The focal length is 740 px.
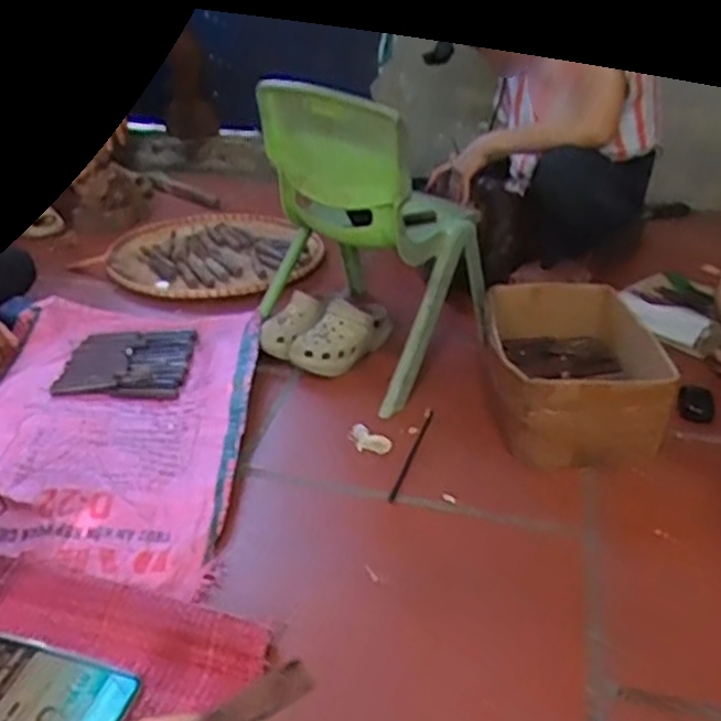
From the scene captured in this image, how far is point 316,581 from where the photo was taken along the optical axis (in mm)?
908

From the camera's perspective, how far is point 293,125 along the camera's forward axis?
110.8 centimetres

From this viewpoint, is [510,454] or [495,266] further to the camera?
[495,266]

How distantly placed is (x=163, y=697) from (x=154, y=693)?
0.010 meters

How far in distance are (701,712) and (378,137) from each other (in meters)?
0.781

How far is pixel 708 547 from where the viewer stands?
3.199ft

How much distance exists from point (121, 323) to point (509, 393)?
785mm

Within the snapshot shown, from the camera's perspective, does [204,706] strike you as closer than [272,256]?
Yes

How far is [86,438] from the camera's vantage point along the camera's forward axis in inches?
44.57

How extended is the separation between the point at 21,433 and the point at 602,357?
938 millimetres

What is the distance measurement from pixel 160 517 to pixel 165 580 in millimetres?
106

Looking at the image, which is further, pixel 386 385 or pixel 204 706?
pixel 386 385

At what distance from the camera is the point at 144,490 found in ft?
3.382

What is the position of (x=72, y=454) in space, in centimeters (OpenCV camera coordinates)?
(-42.8, 14.0, 109.5)

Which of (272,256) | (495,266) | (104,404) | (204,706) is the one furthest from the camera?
(272,256)

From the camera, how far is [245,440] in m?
1.136

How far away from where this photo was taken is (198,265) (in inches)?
65.53

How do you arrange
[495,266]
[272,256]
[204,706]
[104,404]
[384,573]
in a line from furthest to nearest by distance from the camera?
[272,256]
[495,266]
[104,404]
[384,573]
[204,706]

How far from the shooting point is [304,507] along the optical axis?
3.421 ft

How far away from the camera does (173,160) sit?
225.8cm

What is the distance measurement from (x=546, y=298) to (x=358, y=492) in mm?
489

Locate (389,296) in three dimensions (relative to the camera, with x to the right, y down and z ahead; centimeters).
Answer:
(6.0, -13.3, 152.1)

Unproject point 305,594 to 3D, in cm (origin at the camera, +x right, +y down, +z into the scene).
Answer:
(-6.6, 28.3, 89.0)
